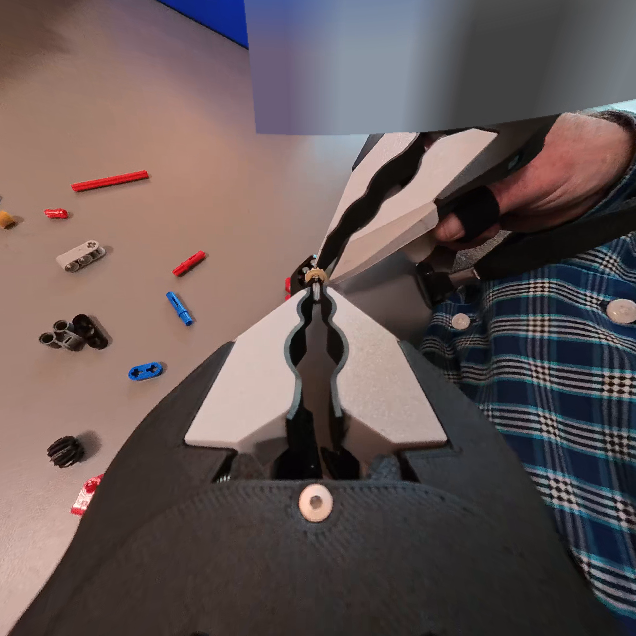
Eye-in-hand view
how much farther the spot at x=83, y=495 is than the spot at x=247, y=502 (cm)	6.7
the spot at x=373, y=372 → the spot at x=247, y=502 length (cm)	4.8
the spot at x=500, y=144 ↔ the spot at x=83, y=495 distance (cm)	24.0
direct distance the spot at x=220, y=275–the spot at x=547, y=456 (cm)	18.7
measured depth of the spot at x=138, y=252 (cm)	17.5
